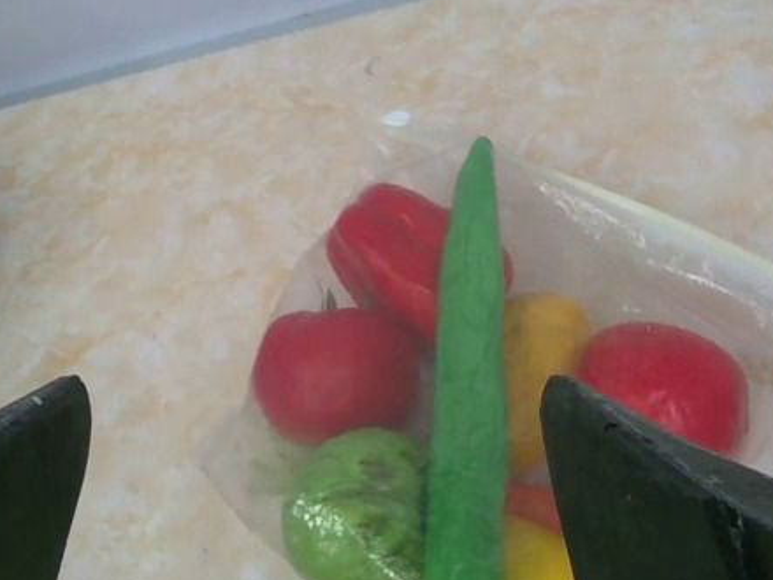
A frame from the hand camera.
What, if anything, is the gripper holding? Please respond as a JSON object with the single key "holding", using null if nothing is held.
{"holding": null}
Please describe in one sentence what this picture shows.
A clear plastic bag containing red, green and yellow items that resemble vegetables, including a long green one, lies on a beige mottled surface between the dark jaws of a gripper.
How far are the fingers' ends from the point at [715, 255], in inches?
Distance is 12.5 in.
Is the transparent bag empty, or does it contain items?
It contains several items.
